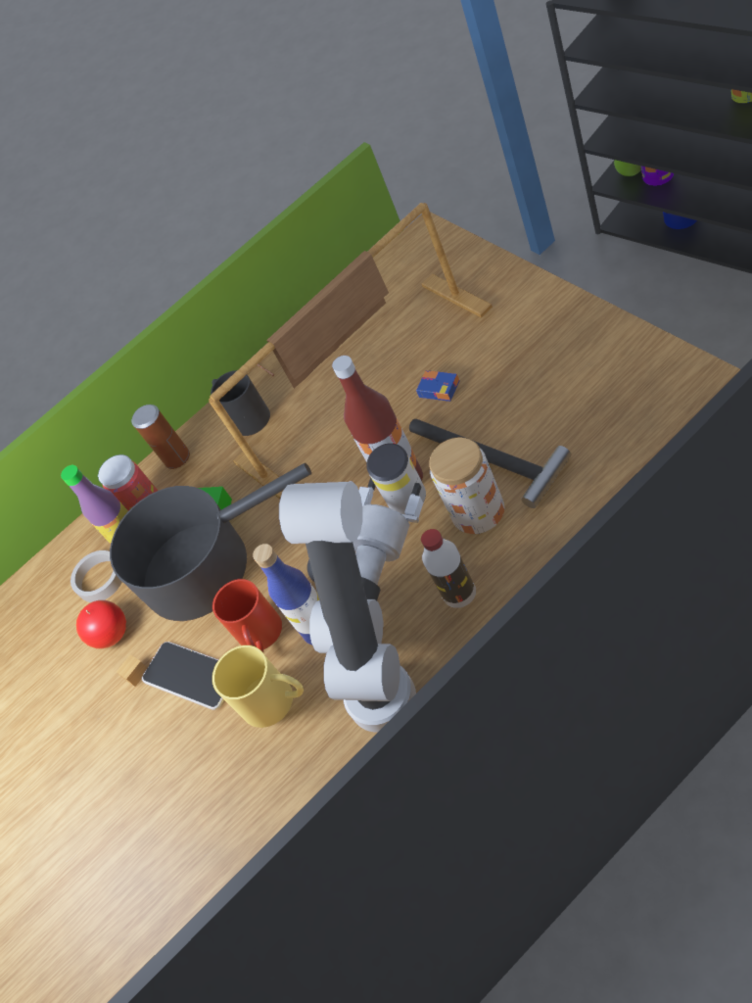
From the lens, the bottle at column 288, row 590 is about 164 cm away.
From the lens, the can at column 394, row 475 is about 168 cm away.
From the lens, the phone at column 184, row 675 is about 179 cm away.
